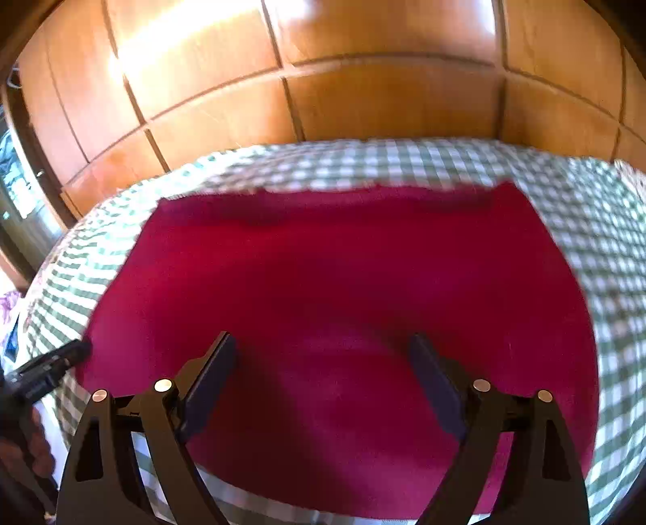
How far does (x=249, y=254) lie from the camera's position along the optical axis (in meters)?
0.19

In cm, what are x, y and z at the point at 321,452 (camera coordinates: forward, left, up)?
(10.0, 0.1, -9.0)

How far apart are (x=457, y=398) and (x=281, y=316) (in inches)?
4.32

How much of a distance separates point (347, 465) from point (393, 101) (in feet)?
1.56

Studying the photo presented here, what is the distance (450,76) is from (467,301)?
0.40 meters

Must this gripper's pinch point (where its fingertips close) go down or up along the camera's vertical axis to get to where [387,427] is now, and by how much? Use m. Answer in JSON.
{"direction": "down", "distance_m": 0.041}

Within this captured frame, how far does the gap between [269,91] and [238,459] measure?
510 mm

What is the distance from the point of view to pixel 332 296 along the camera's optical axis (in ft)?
0.50

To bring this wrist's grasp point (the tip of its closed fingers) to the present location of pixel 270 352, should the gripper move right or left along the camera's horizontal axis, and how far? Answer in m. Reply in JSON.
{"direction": "left", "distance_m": 0.031}

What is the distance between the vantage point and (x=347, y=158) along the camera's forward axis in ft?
0.99

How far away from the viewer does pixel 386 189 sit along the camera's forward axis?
0.21 m

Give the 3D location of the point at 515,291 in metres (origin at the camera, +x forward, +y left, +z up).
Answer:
(0.129, -0.128, -0.014)

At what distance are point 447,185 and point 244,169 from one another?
0.29 meters

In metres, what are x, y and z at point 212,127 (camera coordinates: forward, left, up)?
(0.437, 0.237, 0.308)

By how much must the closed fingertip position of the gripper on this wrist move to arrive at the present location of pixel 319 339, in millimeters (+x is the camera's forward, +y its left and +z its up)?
(7, 3, -2)

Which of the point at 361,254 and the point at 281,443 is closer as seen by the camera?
the point at 281,443

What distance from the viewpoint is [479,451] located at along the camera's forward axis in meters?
0.04

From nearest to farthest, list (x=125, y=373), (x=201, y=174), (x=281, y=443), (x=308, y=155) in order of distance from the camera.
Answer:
(x=281, y=443) < (x=125, y=373) < (x=308, y=155) < (x=201, y=174)

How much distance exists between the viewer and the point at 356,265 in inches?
6.36

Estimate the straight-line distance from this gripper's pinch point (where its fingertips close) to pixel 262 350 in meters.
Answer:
0.04

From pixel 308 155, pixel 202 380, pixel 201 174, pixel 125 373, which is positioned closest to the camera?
pixel 202 380

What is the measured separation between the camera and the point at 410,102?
1.119ft

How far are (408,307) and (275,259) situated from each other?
0.10 m

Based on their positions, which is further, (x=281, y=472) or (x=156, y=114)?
(x=156, y=114)

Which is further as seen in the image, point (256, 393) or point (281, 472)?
point (256, 393)

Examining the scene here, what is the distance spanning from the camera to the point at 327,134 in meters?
0.42

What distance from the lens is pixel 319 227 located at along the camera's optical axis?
19.4 centimetres
